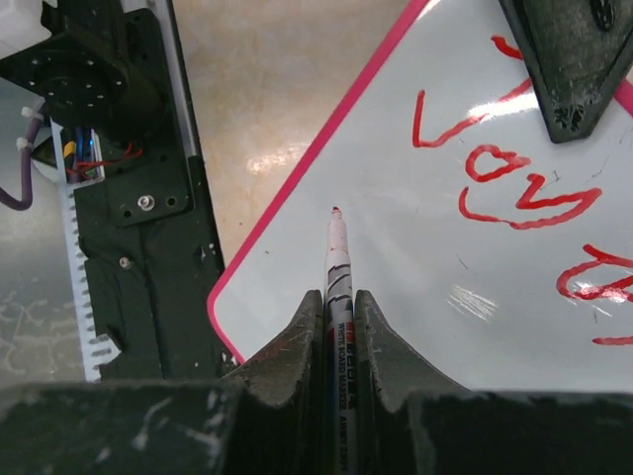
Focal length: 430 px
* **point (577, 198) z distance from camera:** 5.6 inches
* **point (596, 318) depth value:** 5.9 inches
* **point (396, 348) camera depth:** 3.6 inches
